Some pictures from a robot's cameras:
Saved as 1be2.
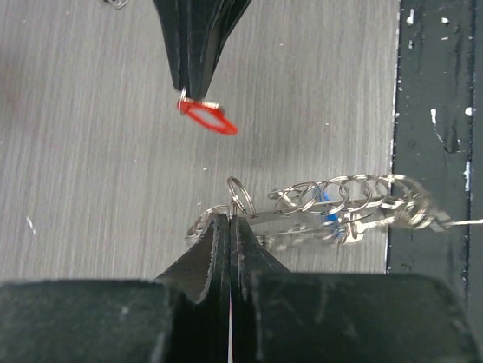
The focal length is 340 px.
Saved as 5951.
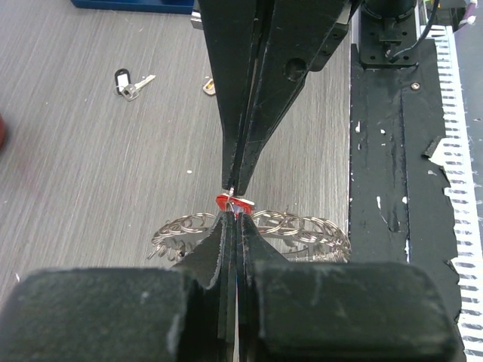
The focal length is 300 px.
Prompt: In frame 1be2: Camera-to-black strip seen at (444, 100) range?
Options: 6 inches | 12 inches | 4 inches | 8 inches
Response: 12 inches

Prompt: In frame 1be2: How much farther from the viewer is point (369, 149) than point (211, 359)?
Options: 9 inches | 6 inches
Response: 9 inches

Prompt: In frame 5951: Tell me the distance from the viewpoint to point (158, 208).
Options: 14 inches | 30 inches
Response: 14 inches

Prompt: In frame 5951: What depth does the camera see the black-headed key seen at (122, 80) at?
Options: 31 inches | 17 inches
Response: 17 inches

